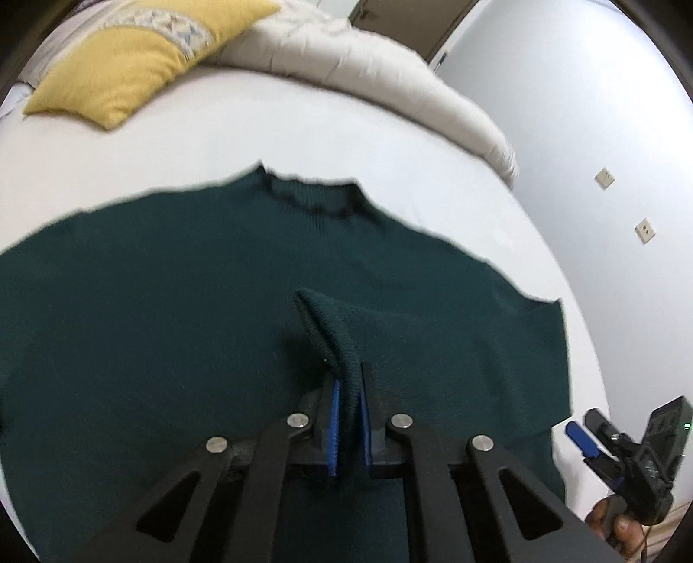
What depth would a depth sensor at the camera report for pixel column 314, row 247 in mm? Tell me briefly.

Looks like 187 mm.

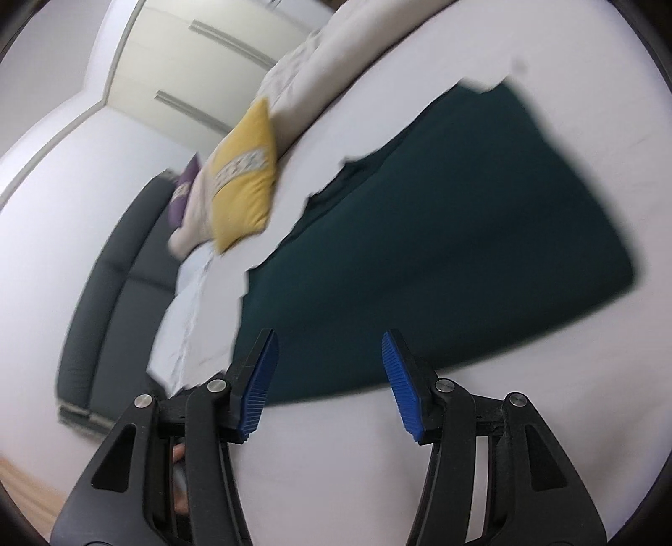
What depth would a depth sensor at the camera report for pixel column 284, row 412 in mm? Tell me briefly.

Looks like 268 mm.

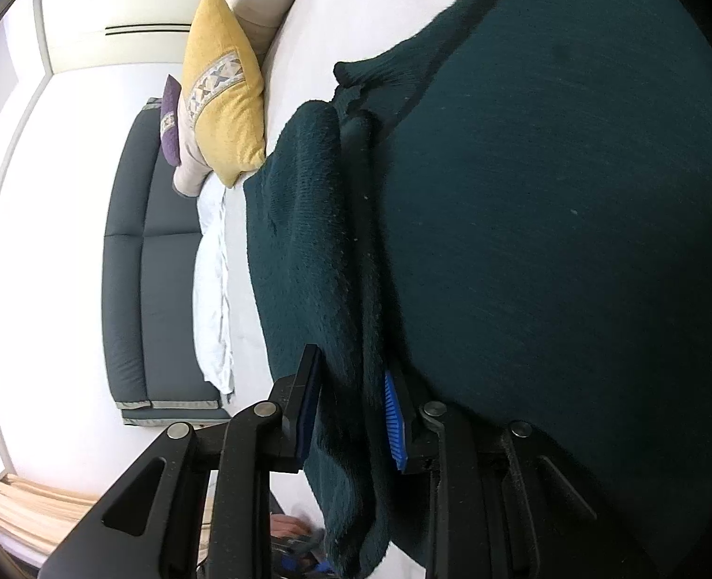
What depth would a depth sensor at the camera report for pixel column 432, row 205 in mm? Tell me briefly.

Looks like 108 mm.

